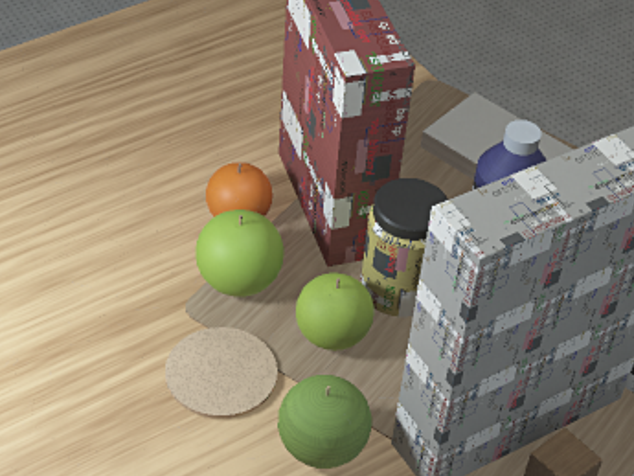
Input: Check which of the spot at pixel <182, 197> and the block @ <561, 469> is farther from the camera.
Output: spot at pixel <182, 197>
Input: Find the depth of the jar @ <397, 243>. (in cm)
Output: 111.0
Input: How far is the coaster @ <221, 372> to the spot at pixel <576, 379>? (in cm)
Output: 28.9
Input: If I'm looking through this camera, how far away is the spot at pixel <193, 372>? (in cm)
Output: 111.7
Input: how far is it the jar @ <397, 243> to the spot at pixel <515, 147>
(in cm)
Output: 13.1
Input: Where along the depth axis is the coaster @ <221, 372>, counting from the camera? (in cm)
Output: 111.9
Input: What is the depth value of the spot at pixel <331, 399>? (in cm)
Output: 102.8
